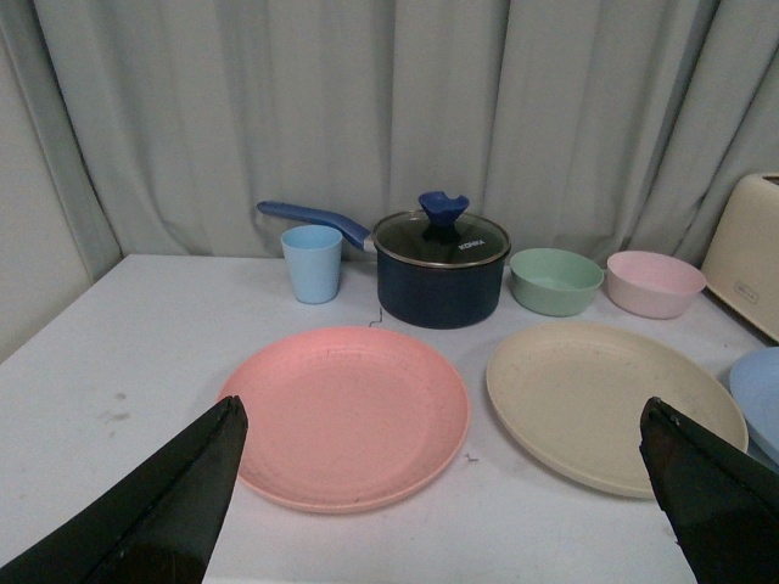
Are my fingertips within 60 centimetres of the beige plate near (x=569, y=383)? yes
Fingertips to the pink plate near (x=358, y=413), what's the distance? approx 36.5 centimetres
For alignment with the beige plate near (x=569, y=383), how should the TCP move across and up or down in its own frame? right by 17.5 centimetres and down by 25.2 centimetres
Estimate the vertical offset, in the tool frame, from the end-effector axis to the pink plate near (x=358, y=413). down by 25.0 centimetres
